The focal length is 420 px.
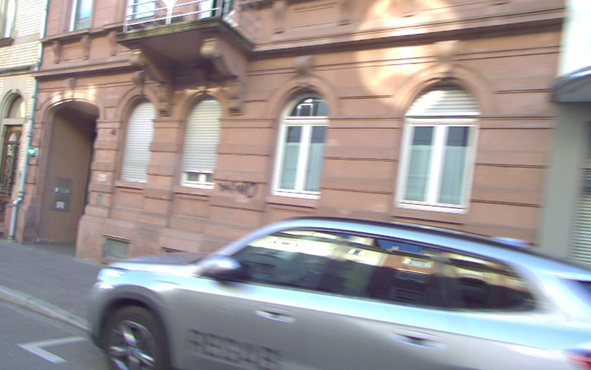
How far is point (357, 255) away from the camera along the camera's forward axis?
10.00 feet

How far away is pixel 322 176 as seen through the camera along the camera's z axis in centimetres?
701

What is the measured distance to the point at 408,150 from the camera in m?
6.71

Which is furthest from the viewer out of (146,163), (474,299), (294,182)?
(146,163)

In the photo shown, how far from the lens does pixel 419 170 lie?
6.65 meters

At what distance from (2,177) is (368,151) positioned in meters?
11.1

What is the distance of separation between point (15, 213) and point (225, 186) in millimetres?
6751

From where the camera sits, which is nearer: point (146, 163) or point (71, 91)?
point (146, 163)

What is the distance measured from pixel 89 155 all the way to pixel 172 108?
16.9ft

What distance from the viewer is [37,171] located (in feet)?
35.9

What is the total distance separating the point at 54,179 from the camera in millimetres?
11389

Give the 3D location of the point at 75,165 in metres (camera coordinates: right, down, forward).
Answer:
(-6.39, -0.53, 12.02)

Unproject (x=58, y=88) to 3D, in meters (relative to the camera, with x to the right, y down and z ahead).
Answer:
(-6.08, -2.35, 10.73)

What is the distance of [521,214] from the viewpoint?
5.62 metres

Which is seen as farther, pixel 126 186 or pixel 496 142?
pixel 126 186

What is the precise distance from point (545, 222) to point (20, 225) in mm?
11564

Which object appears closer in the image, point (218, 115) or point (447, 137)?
point (447, 137)

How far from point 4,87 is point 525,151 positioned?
13229 millimetres

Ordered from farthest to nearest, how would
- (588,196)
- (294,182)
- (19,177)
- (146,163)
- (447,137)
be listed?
(19,177)
(146,163)
(294,182)
(447,137)
(588,196)

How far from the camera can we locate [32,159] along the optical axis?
10.9m

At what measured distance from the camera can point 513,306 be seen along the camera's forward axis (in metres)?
2.74

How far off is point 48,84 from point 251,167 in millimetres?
6983

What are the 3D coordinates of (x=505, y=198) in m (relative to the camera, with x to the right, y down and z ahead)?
(2.75, 0.18, 5.70)
